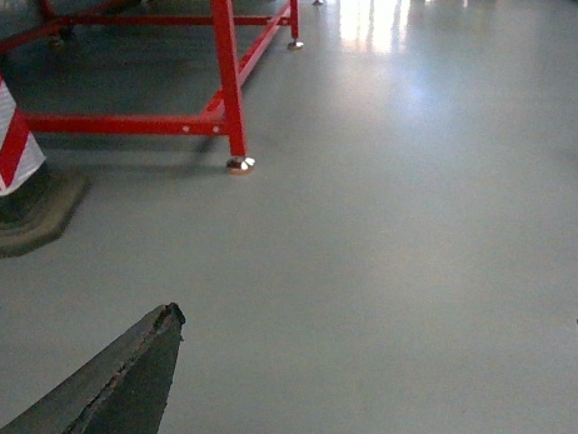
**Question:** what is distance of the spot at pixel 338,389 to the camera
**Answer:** 78.9 cm

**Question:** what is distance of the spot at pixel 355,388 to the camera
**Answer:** 79.0 cm

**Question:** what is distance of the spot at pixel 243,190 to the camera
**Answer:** 133.6 cm

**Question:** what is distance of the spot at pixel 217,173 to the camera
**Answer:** 142.8 cm

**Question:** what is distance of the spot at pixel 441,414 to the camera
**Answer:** 74.1 cm

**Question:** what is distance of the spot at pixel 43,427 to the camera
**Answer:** 7.3 cm

